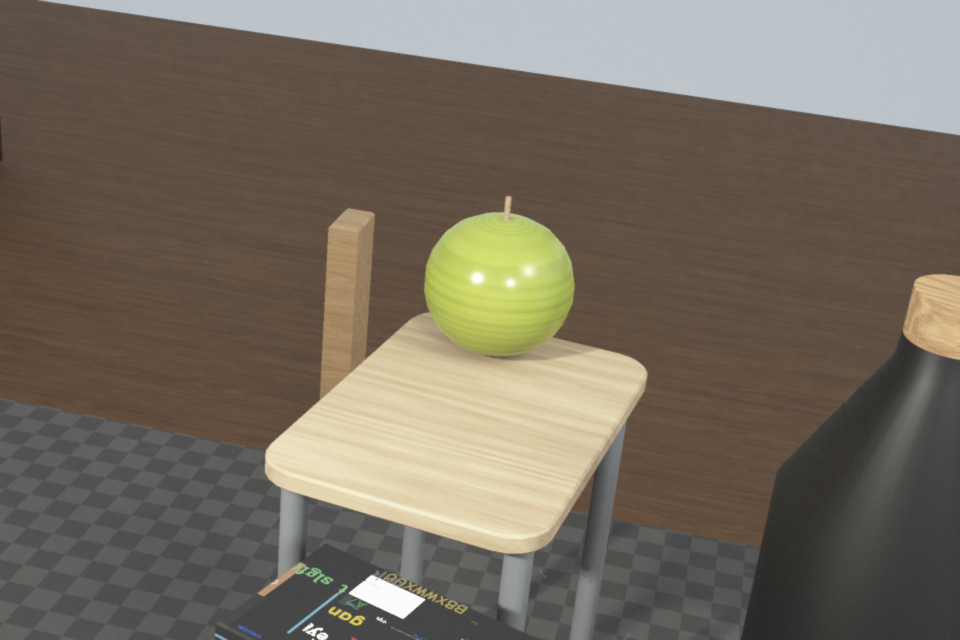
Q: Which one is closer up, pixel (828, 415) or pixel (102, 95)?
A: It's pixel (828, 415).
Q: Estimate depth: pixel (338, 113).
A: Roughly 4.02 metres from the viewpoint.
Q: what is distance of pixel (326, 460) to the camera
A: 0.50 metres.
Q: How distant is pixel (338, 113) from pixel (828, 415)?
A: About 2.01 metres.
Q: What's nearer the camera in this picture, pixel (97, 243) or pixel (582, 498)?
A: It looks like pixel (582, 498) is nearer.
